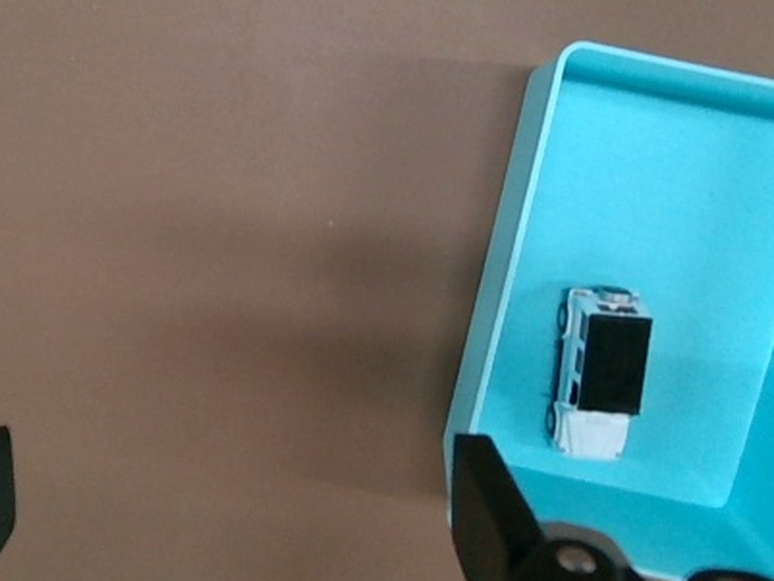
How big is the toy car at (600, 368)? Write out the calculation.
True span ≈ 12.7 cm
Edges: (592, 459), (608, 286)
Span in pixels = sqrt((608 - 592)^2 + (459 - 286)^2) = 174 px
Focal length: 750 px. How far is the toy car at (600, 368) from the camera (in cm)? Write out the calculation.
Depth = focal length * true span / span in pixels = 750 * 12.7 / 174 = 54.7 cm
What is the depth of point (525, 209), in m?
0.460
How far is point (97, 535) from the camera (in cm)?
60.0
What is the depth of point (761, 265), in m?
0.542
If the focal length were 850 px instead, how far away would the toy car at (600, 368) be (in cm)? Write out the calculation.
Depth = focal length * true span / span in pixels = 850 * 12.7 / 174 = 62.0 cm
